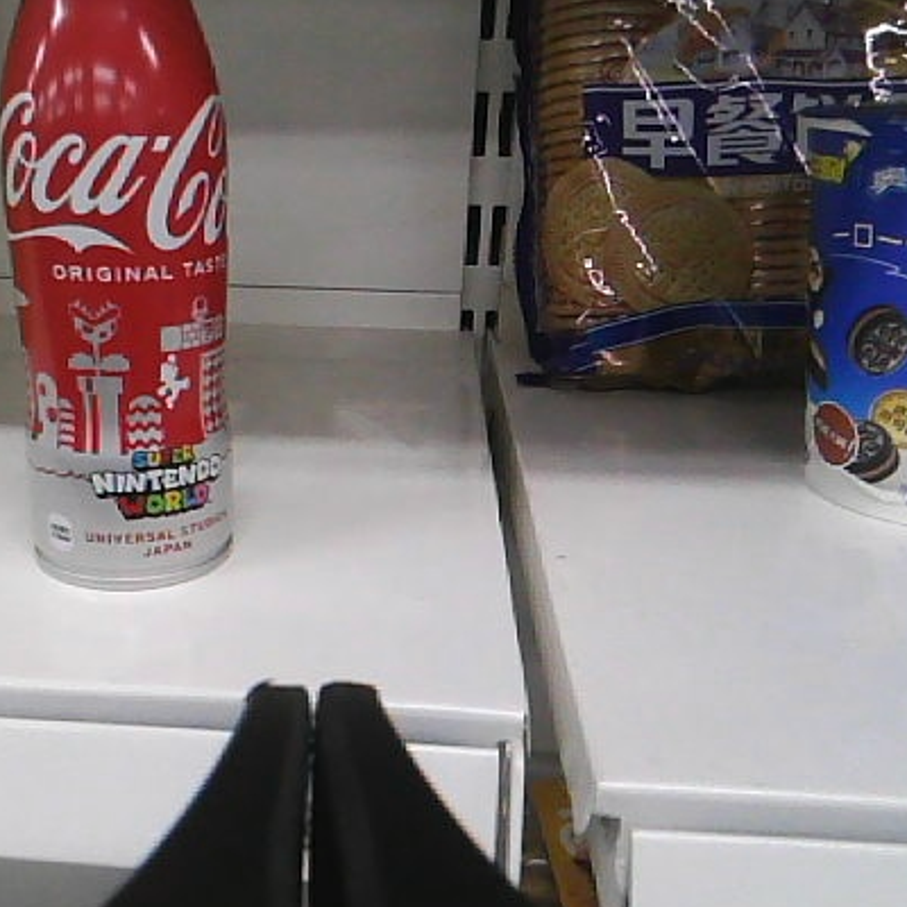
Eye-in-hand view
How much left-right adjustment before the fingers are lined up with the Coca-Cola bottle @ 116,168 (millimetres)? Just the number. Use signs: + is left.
41

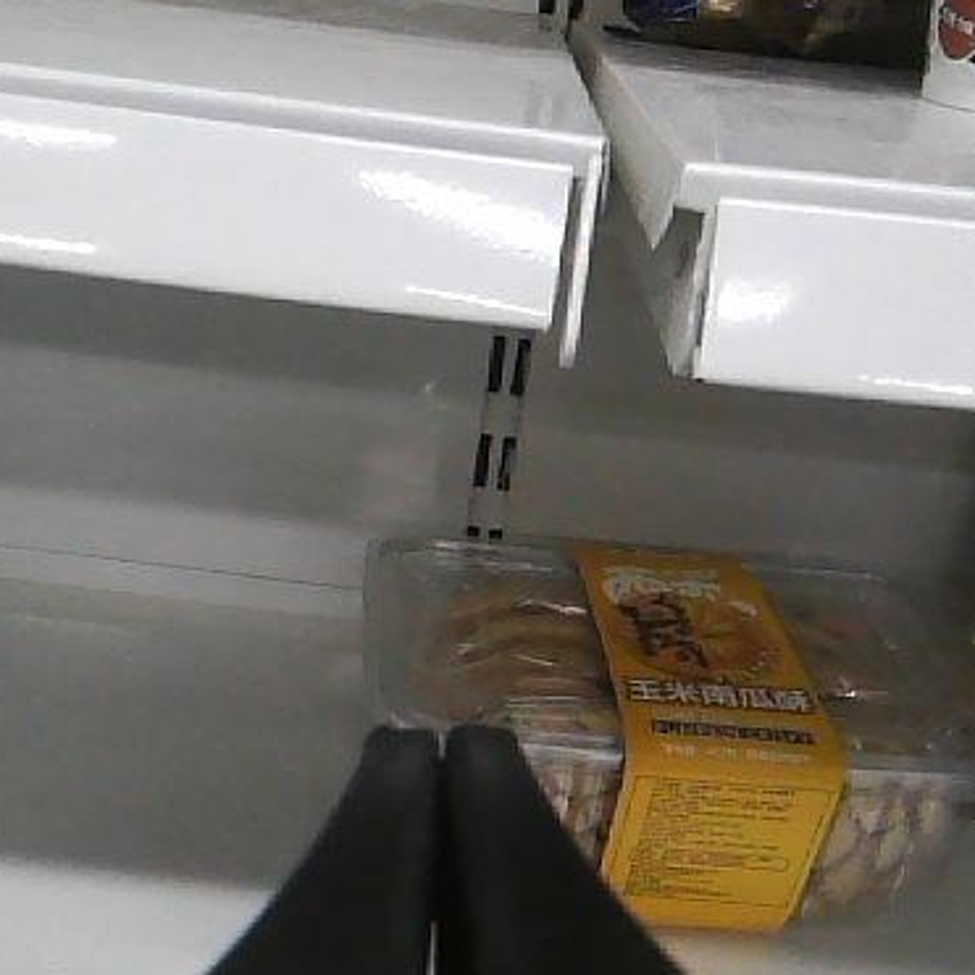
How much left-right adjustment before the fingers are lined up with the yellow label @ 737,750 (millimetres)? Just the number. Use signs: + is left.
-98

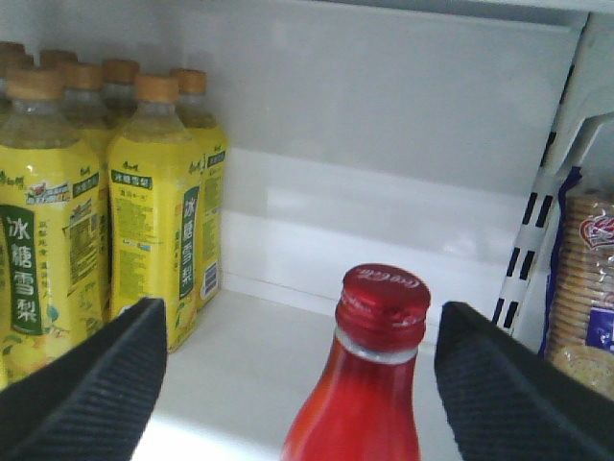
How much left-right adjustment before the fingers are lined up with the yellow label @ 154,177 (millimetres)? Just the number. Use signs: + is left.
103

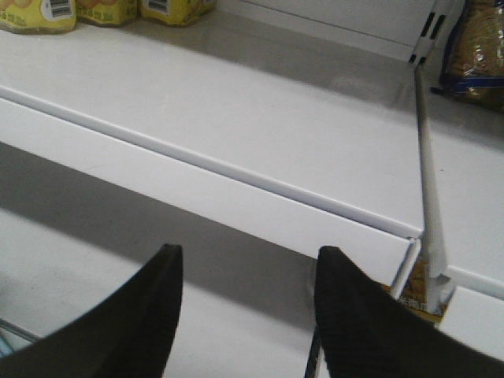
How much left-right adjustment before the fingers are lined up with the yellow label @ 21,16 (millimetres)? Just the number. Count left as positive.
186

